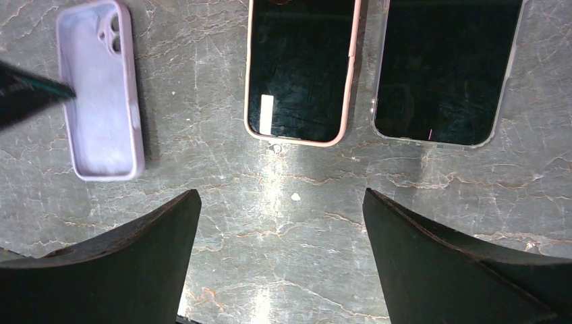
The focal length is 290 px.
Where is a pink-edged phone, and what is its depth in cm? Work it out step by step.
Pixel: (300, 67)
Edge pixels: (246, 67), (353, 74)
Span in pixels = √((353 − 246)² + (74 − 67)²) = 107 px
True span ≈ 7.6 cm
Depth = focal length × true span ÷ span in pixels = 290 × 7.6 ÷ 107 = 20.6 cm
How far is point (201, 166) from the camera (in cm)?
25.3
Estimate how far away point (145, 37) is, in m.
0.248
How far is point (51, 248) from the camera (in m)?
0.337
